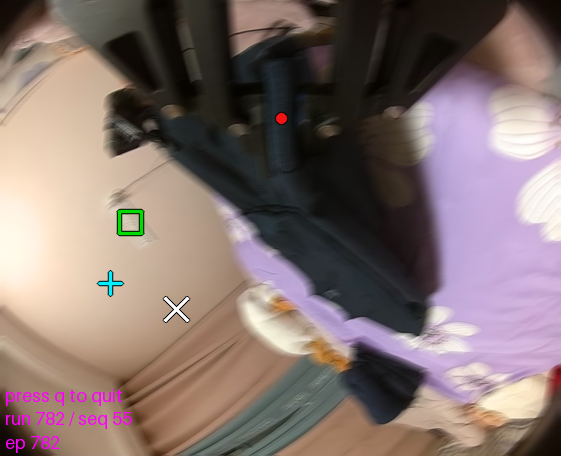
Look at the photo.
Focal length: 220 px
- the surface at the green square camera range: 3.4 ft.
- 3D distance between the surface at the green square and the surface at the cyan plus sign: 1.5 ft.
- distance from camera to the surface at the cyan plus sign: 3.4 ft.
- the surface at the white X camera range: 4.8 ft.
